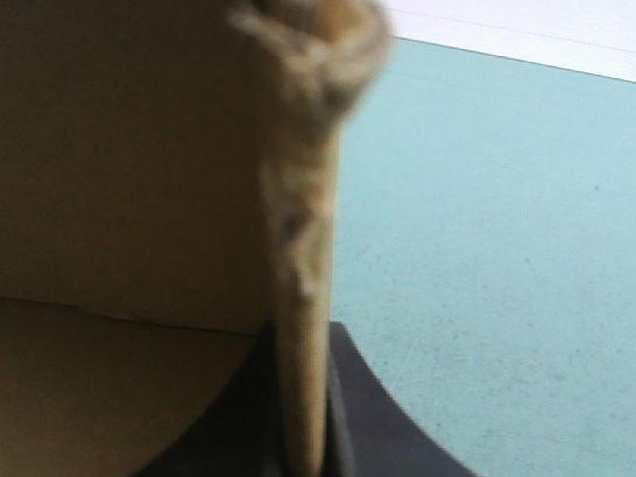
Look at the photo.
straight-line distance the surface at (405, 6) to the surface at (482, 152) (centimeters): 19.4
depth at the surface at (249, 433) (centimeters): 7.9
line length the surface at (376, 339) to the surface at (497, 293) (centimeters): 7.6
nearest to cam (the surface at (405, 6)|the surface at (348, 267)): surface at (348, 267)
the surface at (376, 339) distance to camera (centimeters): 28.6
